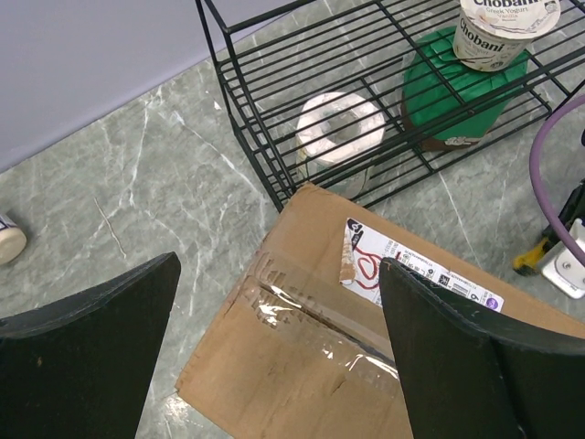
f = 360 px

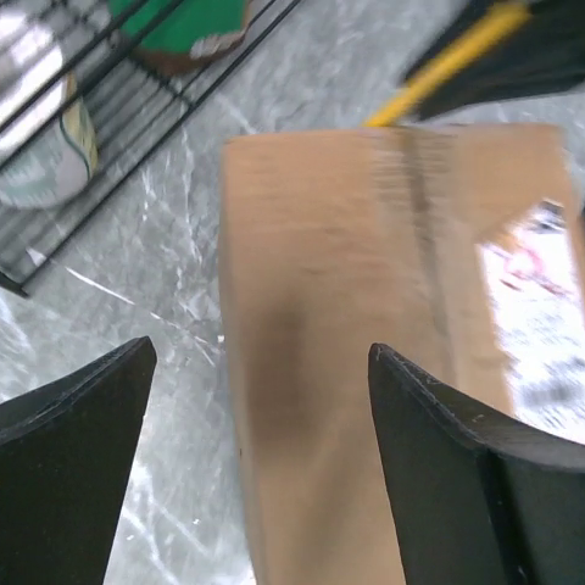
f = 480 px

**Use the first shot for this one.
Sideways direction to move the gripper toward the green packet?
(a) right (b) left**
(a)

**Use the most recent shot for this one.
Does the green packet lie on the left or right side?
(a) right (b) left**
(b)

